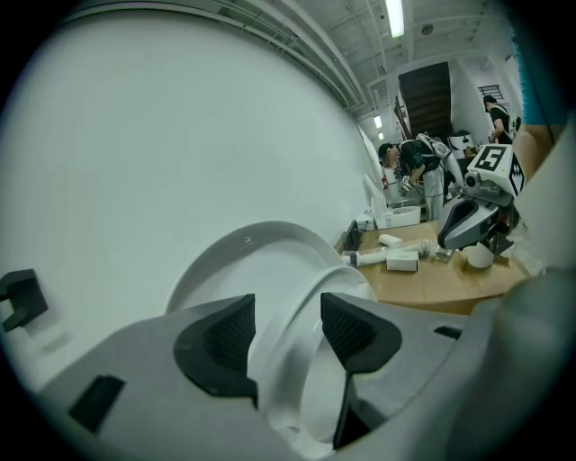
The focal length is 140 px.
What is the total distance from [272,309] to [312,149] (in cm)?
93.1

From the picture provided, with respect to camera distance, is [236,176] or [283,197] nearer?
[236,176]

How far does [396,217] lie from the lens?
1509mm

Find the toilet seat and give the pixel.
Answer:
(281,393)

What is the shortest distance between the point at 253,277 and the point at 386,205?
2.031 metres

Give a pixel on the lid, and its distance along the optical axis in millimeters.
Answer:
[242,262], 167 millimeters

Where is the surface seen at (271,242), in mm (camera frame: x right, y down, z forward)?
(-28, 20, 205)

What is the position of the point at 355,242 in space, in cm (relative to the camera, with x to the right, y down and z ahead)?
(36.9, 7.6, 72.7)

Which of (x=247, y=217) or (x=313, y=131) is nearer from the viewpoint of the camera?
(x=247, y=217)

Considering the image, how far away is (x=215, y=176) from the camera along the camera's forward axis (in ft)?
1.196

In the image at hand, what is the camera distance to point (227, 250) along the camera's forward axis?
14.8cm

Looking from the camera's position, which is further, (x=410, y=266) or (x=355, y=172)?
(x=355, y=172)

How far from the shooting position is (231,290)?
14.7 cm

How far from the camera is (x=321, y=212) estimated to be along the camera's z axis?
761 millimetres

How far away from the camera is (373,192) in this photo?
5.417ft

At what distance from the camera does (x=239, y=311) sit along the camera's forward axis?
0.222 ft

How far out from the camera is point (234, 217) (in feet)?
1.294

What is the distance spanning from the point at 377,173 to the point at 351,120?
68.53 inches

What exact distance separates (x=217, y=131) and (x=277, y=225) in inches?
17.19
